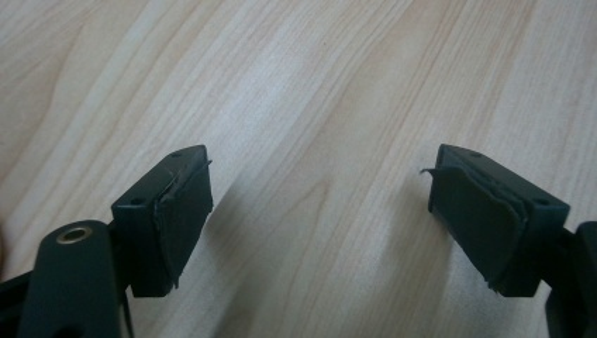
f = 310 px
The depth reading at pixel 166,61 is one hundred thirty-one millimetres.
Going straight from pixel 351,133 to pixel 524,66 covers seventy-eight millimetres.
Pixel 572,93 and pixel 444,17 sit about fifty-nine millimetres from each other.
